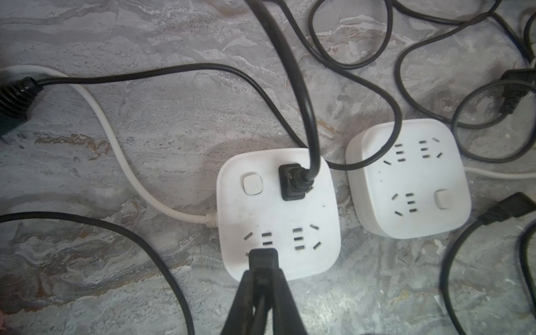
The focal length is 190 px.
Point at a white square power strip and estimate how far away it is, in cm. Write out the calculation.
Pixel: (410, 191)
Endpoints: (351, 194), (462, 166)
Size in the image = √((462 − 351)² + (194 − 166)²) = 114 px
Real size ≈ 10.1 cm
Depth = focal length × real size ÷ size in the image = 190 × 10.1 ÷ 114 = 16.8 cm
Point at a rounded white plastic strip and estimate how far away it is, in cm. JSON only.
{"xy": [209, 219], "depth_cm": 15.4}
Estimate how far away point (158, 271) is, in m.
0.160
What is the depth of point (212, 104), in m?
0.186
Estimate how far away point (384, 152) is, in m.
0.152
